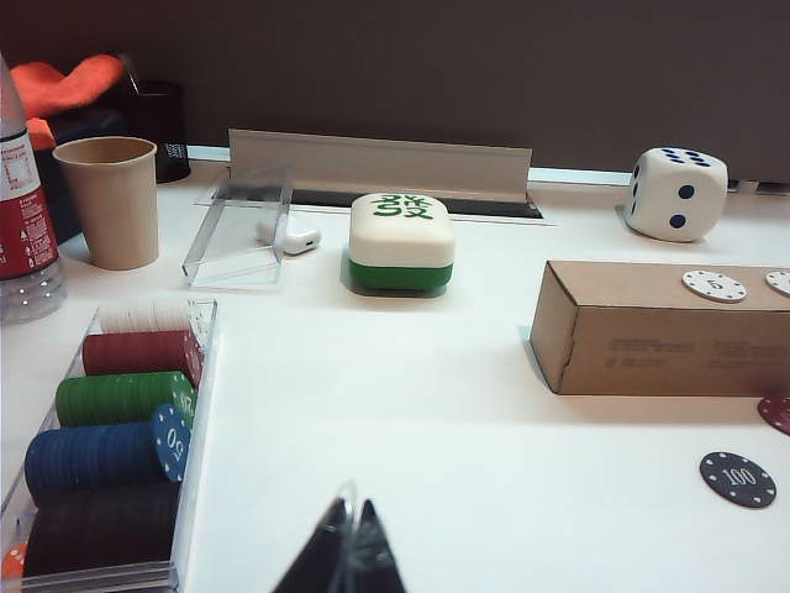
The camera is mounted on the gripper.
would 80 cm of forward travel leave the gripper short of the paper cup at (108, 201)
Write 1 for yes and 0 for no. 0
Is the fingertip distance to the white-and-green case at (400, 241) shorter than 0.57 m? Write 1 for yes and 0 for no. 1
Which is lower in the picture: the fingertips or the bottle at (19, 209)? the fingertips
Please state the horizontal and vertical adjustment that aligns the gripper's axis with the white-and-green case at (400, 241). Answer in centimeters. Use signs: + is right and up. (0.2, -9.3)
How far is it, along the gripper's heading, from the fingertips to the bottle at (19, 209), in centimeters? 27.5
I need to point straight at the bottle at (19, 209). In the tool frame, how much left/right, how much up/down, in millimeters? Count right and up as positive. (-241, -45)
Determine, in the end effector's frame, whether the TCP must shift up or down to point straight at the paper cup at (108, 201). down
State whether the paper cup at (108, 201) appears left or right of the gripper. left
